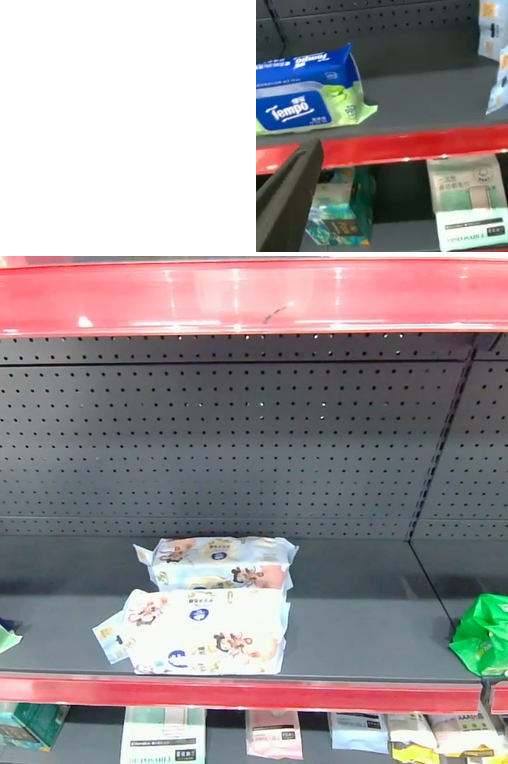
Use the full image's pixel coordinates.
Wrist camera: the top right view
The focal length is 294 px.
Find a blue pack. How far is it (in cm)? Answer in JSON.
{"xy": [282, 83], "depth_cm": 34.7}
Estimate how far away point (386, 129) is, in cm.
39.8
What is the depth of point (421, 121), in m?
0.403
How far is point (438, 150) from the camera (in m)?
0.407
